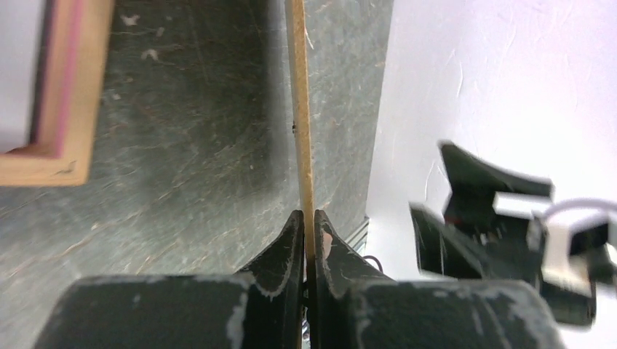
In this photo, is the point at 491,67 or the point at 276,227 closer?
the point at 276,227

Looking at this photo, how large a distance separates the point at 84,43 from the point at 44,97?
0.036 metres

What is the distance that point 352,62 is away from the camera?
548 millimetres

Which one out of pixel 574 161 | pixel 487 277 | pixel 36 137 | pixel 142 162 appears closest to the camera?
pixel 36 137

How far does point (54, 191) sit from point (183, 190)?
0.098 metres

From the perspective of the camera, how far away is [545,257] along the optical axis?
29.6cm

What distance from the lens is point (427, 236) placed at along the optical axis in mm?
301

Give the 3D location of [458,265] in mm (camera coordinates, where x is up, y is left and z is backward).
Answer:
(-86, -139, -300)

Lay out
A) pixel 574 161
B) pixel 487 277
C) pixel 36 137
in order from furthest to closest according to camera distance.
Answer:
pixel 574 161 → pixel 487 277 → pixel 36 137

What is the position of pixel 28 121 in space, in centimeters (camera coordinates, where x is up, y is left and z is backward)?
(2.9, 15.0, -16.3)

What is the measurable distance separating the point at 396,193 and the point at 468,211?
450 mm

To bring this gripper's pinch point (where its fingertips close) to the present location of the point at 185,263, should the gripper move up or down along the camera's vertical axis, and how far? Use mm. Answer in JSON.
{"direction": "down", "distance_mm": 65}

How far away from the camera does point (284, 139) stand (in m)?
0.404

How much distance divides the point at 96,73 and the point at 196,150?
109 mm

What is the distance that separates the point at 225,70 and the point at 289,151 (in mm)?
153

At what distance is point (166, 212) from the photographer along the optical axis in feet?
0.871

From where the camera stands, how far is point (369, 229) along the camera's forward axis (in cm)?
85.6

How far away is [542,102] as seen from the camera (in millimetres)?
626

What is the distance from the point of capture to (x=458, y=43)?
0.672 m

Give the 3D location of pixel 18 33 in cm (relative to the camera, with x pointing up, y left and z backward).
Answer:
(7.0, 14.5, -15.3)

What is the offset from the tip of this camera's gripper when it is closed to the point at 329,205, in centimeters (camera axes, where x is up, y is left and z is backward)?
(-3.7, -3.2, -43.9)

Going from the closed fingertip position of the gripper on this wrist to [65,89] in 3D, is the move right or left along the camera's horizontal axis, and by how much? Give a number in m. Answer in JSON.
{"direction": "left", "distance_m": 0.134}

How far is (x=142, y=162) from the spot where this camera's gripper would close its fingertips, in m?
0.157

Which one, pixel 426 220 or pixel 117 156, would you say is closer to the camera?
pixel 117 156

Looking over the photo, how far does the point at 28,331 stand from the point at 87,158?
11.4 centimetres

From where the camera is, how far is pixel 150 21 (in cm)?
21.9

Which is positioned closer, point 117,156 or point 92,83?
point 92,83
